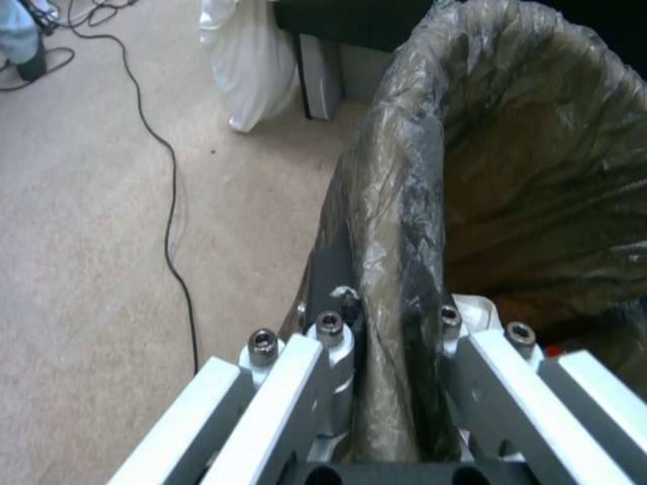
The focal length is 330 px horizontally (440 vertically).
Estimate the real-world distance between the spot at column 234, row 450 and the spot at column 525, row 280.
0.228 meters
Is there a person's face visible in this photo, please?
No, there isn't.
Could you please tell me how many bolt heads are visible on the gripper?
Four bolt heads
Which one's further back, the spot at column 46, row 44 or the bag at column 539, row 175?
the spot at column 46, row 44
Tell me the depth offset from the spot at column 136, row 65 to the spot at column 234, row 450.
-1.113 meters
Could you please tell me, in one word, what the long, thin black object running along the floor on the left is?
Cable
